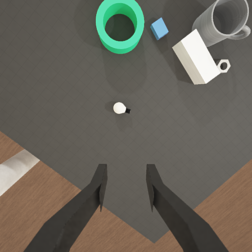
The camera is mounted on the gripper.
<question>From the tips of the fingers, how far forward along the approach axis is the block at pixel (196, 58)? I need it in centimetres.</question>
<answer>26.6cm.</answer>
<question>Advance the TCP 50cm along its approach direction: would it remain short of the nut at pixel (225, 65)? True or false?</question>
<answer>False.</answer>
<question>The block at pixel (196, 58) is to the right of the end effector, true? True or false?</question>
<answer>True.</answer>
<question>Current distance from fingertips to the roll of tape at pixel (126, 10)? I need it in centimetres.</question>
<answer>37.7cm.</answer>
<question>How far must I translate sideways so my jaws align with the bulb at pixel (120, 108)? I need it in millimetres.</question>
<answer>Left 16mm.</answer>
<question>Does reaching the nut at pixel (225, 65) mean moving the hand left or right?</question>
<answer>Right.</answer>
